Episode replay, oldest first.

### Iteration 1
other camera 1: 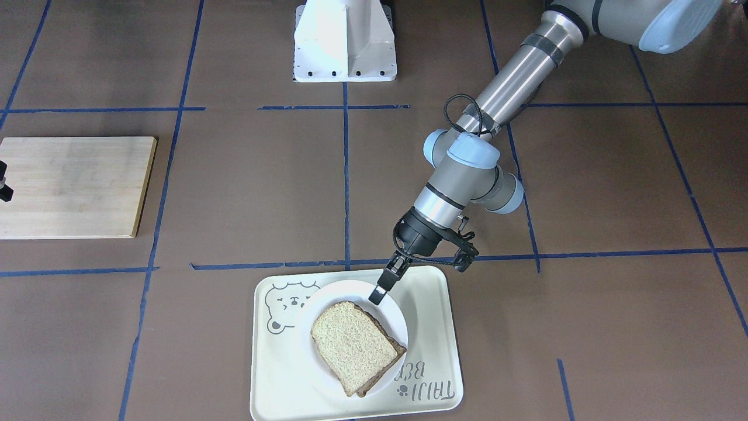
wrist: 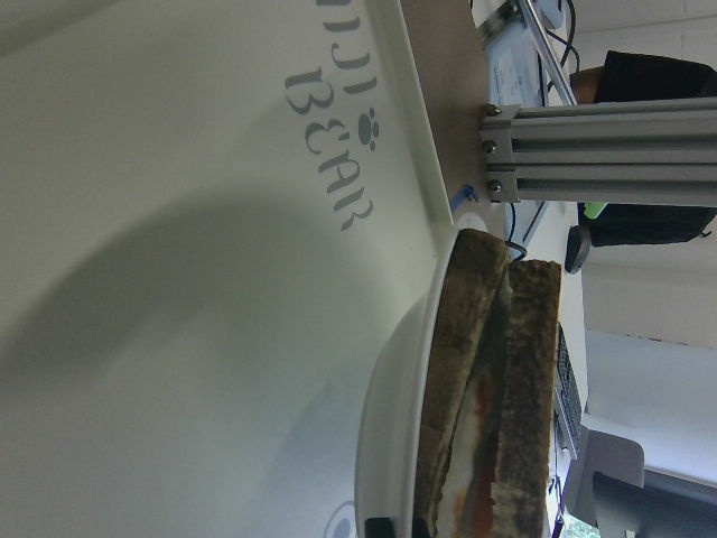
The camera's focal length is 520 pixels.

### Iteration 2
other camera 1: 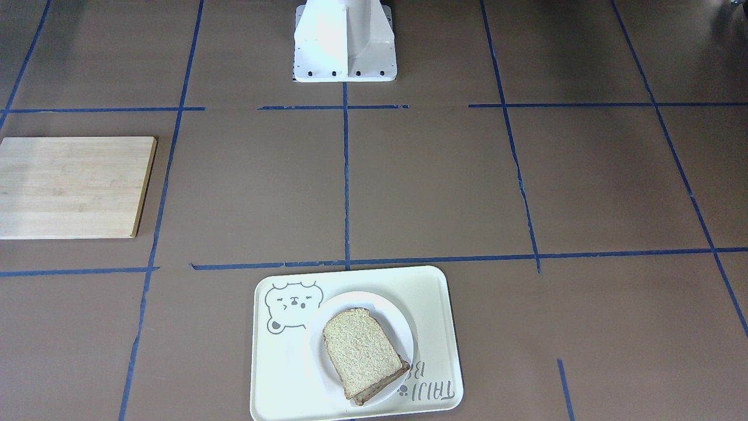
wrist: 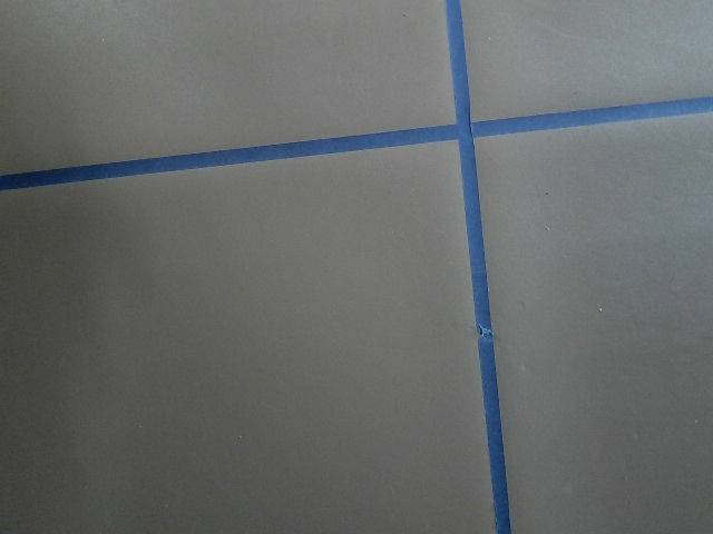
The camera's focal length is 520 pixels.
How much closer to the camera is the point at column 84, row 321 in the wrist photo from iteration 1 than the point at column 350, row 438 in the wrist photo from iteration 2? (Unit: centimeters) 20.2 cm.
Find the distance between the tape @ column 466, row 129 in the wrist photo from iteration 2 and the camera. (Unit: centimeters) Approximately 33.9 cm.
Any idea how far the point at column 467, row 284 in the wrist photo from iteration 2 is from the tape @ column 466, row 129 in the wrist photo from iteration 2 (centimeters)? Approximately 10.2 cm.
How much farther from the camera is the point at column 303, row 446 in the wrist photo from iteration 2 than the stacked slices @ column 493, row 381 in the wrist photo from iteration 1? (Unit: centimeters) 19.2 cm.
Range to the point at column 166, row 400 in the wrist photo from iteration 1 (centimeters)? Approximately 17.4 cm.
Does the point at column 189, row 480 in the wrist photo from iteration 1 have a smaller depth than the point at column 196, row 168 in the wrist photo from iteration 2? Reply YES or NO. YES.
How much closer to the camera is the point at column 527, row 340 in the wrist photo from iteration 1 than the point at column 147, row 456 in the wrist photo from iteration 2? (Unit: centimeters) 19.7 cm.
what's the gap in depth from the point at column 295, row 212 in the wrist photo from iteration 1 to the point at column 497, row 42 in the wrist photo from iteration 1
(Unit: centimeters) Approximately 44.7 cm.
